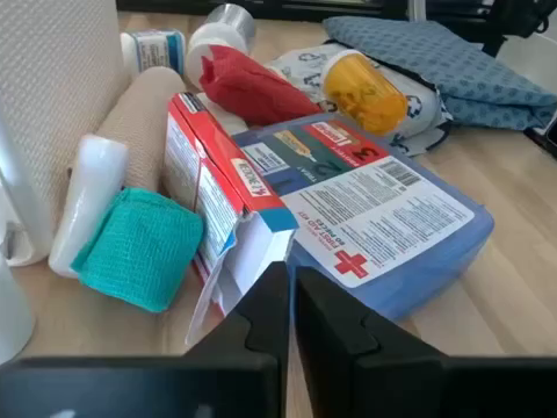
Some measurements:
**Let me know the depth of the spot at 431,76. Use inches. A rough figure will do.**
roughly 16 in

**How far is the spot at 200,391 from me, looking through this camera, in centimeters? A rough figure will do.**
roughly 4 cm

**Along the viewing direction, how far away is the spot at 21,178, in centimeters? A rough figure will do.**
roughly 18 cm

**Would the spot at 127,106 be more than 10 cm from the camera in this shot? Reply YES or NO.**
YES

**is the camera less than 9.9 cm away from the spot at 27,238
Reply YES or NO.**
NO

